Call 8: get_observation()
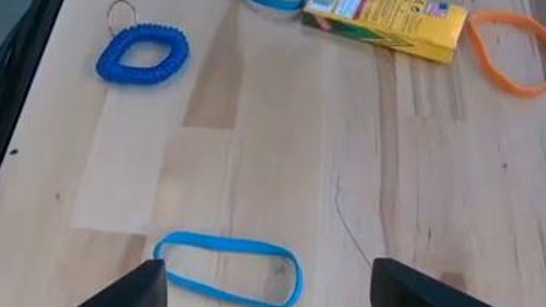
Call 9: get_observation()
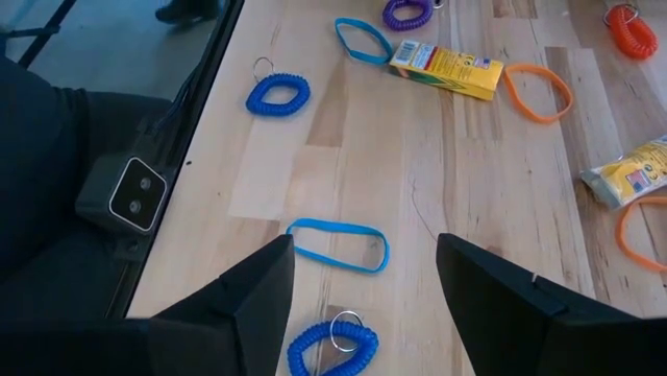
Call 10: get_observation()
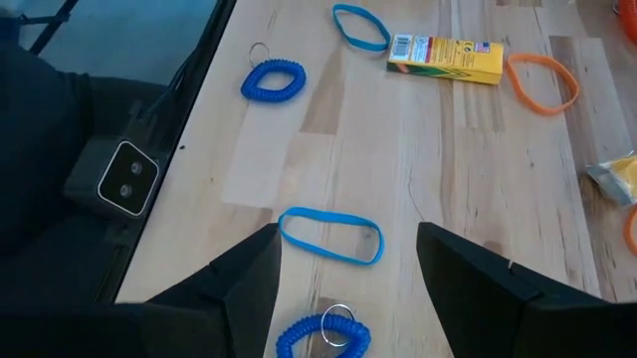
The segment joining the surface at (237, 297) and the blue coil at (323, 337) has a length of one hundred fifty-six millimetres.
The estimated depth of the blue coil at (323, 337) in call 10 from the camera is two hundred millimetres.
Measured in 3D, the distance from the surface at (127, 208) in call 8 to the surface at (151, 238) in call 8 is twenty-three millimetres.
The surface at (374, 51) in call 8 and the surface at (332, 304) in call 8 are one hundred sixty-four millimetres apart.
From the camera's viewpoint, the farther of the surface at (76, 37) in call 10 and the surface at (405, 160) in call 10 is the surface at (76, 37) in call 10.
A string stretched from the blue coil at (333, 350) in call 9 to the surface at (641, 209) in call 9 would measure two hundred forty-five millimetres.
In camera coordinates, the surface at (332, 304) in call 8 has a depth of two hundred thirty-five millimetres.
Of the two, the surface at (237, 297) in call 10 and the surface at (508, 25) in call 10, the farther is the surface at (508, 25) in call 10.
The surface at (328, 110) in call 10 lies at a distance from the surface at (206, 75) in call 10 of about one hundred twenty-six millimetres.
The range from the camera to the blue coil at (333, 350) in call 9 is two hundred sixteen millimetres.
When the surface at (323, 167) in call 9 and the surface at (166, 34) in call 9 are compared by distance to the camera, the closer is the surface at (323, 167) in call 9.
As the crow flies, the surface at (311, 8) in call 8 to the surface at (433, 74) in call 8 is eighty-six millimetres.
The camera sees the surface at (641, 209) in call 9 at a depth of two hundred forty-seven millimetres.
